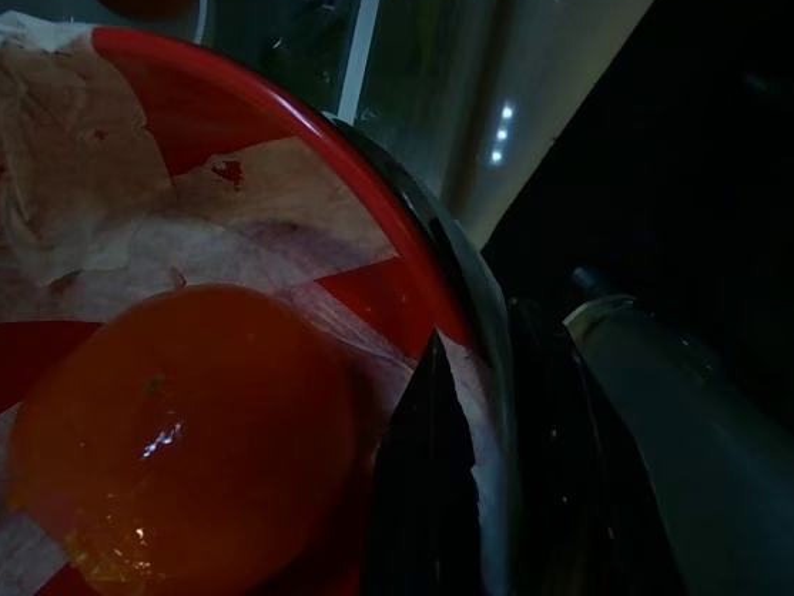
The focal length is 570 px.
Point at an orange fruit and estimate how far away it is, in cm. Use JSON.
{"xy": [180, 452], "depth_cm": 9.1}
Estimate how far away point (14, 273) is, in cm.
12.3
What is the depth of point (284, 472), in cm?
9.9
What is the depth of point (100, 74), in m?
0.083
